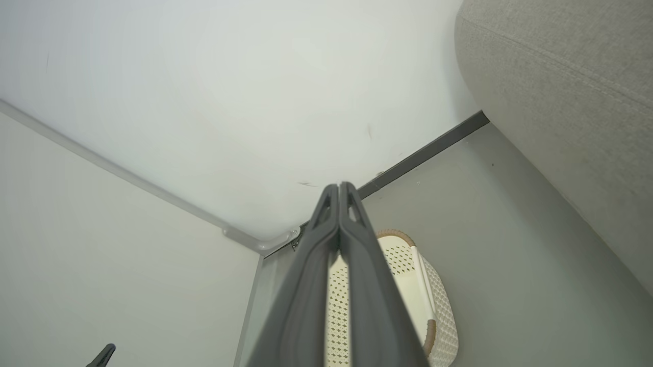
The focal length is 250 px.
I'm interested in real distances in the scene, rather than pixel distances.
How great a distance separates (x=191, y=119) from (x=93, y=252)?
1.249 ft

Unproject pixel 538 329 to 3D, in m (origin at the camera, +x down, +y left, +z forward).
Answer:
(0.214, -0.310, 0.350)

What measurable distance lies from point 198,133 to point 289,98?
0.838ft

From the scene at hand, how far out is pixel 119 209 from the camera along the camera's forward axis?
0.64 meters

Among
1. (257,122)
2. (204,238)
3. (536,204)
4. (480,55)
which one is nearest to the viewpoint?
(480,55)

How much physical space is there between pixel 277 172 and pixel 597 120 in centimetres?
63.6

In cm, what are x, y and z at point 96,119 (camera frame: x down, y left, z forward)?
(-15.6, 56.3, 59.4)

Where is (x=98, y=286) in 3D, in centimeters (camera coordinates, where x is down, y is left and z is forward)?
(23.0, 50.4, 53.5)

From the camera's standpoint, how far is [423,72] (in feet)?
1.71

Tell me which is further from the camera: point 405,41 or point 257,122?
point 257,122

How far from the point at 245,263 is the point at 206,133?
439mm

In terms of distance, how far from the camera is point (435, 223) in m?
0.56

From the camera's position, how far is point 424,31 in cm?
46.6

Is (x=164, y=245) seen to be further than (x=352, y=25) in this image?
Yes

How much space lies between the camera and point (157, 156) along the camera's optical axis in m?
0.68

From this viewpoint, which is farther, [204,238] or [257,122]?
[204,238]

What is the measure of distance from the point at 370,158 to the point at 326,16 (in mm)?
348

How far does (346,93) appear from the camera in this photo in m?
0.55

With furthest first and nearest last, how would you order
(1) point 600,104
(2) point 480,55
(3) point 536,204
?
1. (3) point 536,204
2. (2) point 480,55
3. (1) point 600,104

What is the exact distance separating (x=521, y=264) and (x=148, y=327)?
0.78 m

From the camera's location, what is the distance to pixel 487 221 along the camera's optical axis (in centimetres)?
48.6

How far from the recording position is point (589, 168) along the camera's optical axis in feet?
0.69

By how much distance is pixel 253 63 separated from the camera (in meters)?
0.51
